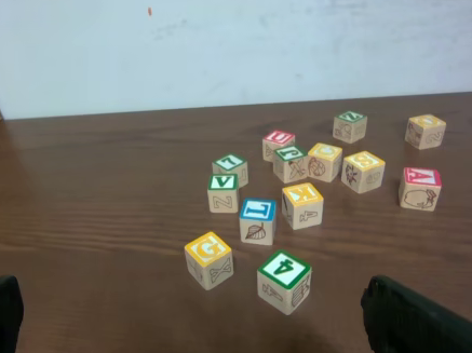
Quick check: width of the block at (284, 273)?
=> about 4.2 cm
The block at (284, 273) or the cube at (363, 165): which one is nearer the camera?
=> the block
